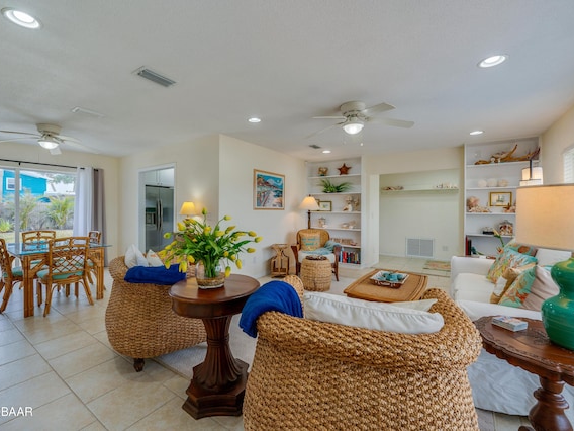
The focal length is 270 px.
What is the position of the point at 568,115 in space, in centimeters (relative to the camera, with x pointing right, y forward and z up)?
(326, 329, 115)

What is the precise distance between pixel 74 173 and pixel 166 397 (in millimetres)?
5492

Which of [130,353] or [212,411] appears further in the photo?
[130,353]

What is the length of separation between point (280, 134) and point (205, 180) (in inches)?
55.6

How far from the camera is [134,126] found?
379 cm

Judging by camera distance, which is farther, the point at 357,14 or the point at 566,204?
the point at 357,14

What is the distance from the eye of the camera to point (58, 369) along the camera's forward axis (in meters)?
2.05

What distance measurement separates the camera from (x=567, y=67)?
2.30 m

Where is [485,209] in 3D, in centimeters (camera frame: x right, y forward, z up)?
(339, 479, 9)

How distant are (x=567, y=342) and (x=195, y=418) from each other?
1976 millimetres

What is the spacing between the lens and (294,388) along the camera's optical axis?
1027 millimetres

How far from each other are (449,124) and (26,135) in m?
6.23

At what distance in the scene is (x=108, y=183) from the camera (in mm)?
5907

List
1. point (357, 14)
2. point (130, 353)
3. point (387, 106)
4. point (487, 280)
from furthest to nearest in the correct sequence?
point (487, 280)
point (387, 106)
point (130, 353)
point (357, 14)

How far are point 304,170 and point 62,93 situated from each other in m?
4.60

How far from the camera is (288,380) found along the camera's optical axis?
104 cm

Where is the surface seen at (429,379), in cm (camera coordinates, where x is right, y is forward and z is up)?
(47, 92, -55)

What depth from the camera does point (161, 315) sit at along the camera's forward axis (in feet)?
6.86

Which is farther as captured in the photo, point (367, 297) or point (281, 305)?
point (367, 297)

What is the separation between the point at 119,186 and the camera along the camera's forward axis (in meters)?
6.02

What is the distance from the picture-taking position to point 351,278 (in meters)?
5.11

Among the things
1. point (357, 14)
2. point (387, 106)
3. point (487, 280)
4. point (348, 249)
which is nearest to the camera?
point (357, 14)

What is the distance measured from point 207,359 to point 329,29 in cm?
234
